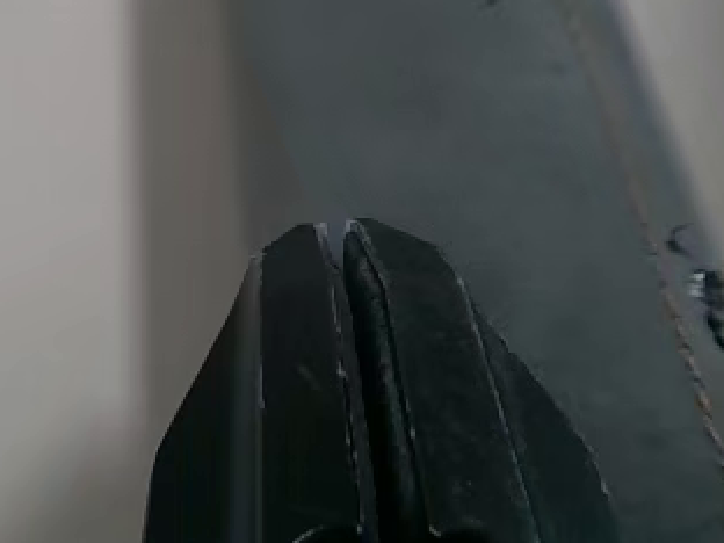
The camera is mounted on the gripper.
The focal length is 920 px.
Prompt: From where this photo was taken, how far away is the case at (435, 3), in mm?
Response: 114mm

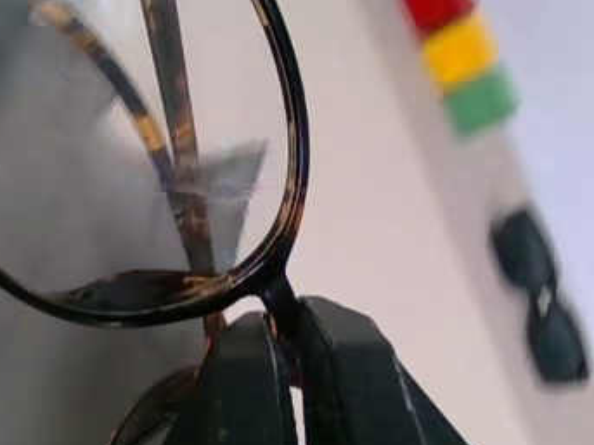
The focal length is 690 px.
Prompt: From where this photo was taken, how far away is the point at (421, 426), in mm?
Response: 69mm

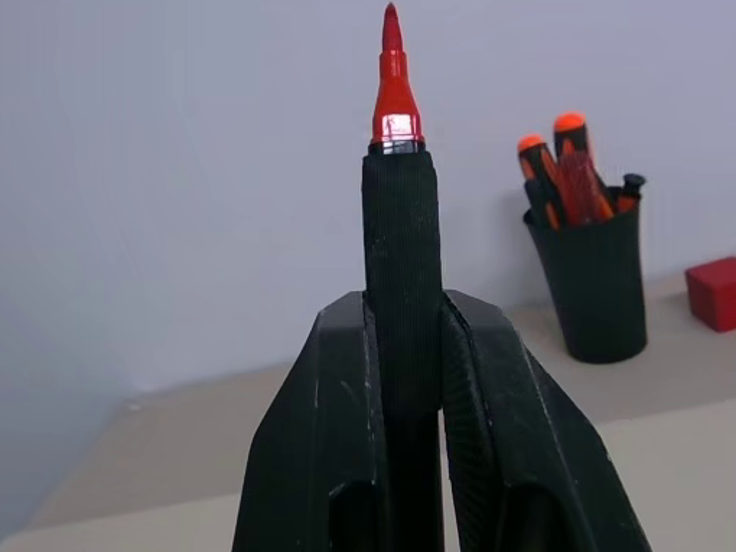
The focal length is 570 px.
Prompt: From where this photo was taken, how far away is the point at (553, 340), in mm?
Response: 485mm

